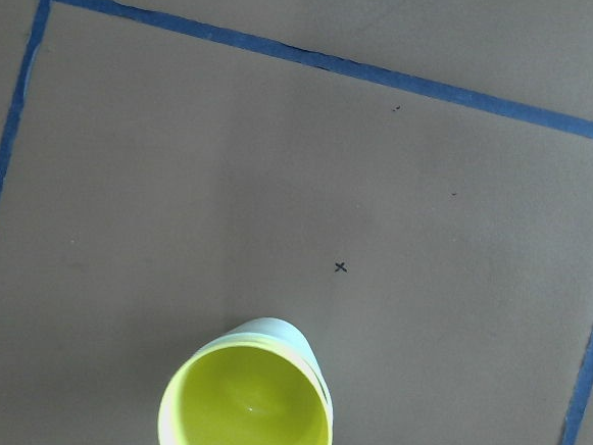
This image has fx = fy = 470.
More than 400 millimeters between the camera and point (582, 263)? Reply YES or NO.
=> NO
Tell me the distance from the viewpoint to point (490, 240).
=> 299 millimeters
How far off is point (250, 188) from whoever took this picture?
=> 304 millimeters
Point (145, 116) is how far from the camera?
=> 306 millimeters
Estimate how far from the lens point (456, 309) is.
=> 300 millimeters
Estimate depth: point (152, 6).
=> 305 millimeters
